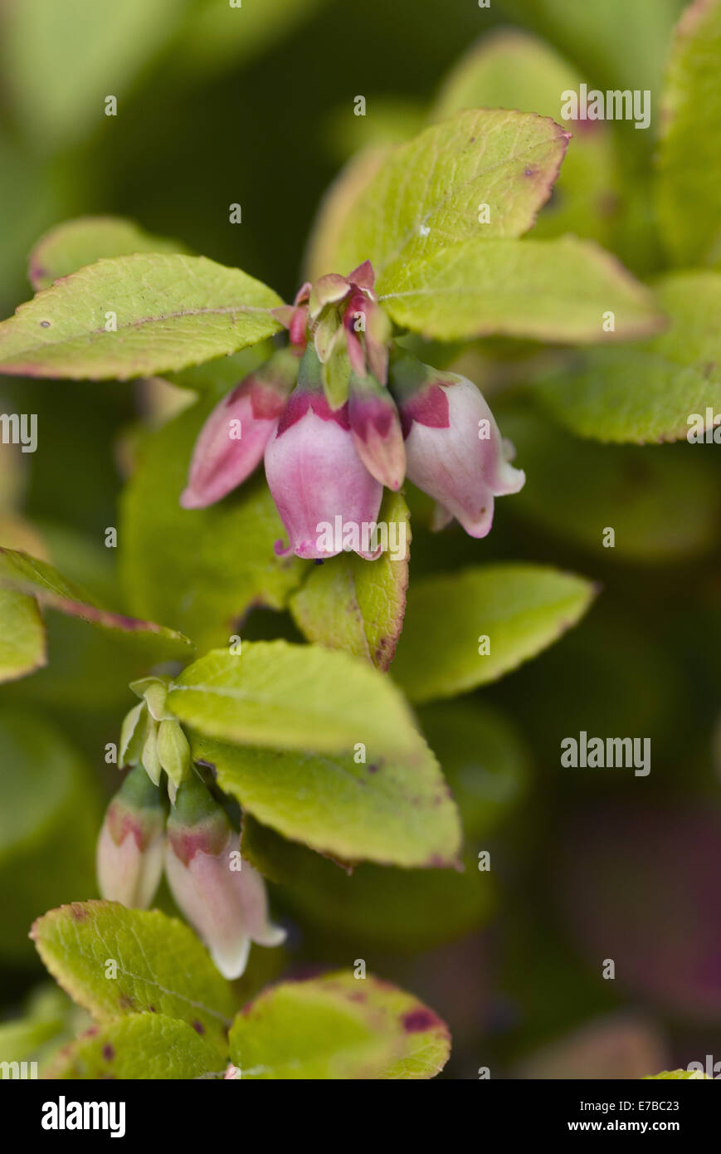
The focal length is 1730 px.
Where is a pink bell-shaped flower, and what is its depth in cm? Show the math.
Position in the image: (319, 472)
Edge pixels: (307, 348), (333, 555)
Size in the image = √((333 − 307)² + (555 − 348)²) = 209 px
True size ≈ 1.4 cm
Depth = focal length × true size ÷ size in the image = 1730 × 1.4 ÷ 209 = 11.6 cm
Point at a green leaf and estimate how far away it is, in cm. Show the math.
Position in the image: (520, 292)
Edge pixels: (384, 287), (652, 299)
Size in the image = √((652 − 384)² + (299 − 287)²) = 268 px
True size ≈ 1.7 cm
Depth = focal length × true size ÷ size in the image = 1730 × 1.7 ÷ 268 = 11.0 cm
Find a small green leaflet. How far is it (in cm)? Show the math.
Position in the image: (338, 1032)
Edge pixels: (232, 1032), (446, 1034)
Size in the image = √((446 − 232)² + (1034 − 1032)²) = 214 px
True size ≈ 1.4 cm
Depth = focal length × true size ÷ size in the image = 1730 × 1.4 ÷ 214 = 11.3 cm
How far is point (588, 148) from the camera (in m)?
0.162
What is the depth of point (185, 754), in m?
0.124
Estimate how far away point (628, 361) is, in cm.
14.5
